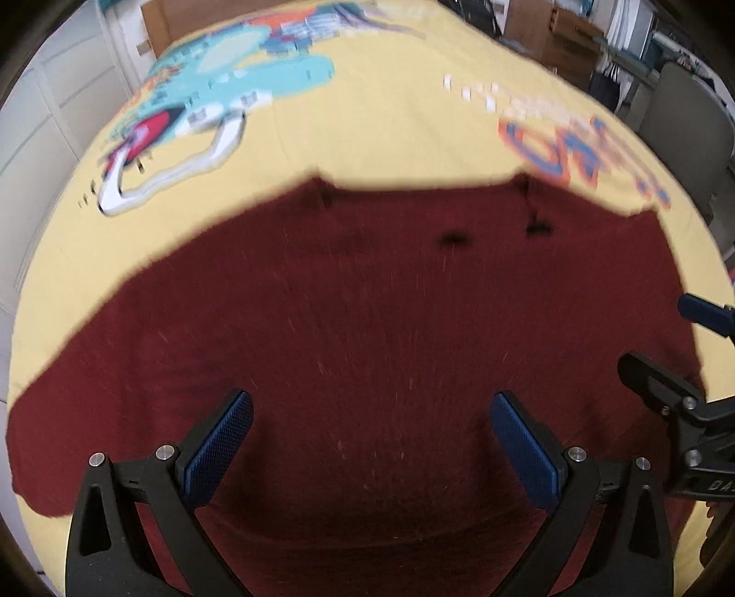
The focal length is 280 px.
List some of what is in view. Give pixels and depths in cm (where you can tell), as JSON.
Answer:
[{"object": "yellow printed bedspread", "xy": [391, 124], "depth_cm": 25.2}, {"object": "chair", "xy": [689, 124]}, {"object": "dark red knitted garment", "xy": [368, 322], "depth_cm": 15.9}]

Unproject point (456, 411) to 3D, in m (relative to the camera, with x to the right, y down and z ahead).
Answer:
(0.047, 0.054, 0.141)

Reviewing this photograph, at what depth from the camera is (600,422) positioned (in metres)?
0.129

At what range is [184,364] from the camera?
14.6 centimetres

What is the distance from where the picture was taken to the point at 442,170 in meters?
0.218

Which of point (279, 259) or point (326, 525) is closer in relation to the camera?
point (326, 525)

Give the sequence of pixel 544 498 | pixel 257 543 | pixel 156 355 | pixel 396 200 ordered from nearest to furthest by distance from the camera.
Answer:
pixel 544 498 < pixel 257 543 < pixel 156 355 < pixel 396 200

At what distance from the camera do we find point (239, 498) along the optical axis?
12.0 centimetres

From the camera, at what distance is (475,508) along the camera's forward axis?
0.117 meters

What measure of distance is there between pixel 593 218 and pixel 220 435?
0.306m

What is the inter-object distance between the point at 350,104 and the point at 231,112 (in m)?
0.176

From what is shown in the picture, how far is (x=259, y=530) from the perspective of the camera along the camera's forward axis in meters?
0.114

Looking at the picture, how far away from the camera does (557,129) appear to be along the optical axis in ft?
0.894

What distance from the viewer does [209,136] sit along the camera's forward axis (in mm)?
269

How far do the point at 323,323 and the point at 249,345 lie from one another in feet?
0.149

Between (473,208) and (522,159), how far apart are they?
0.122 m

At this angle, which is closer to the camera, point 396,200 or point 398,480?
point 398,480

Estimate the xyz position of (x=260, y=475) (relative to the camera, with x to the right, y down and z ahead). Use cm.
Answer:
(-5.9, 9.0, 12.7)
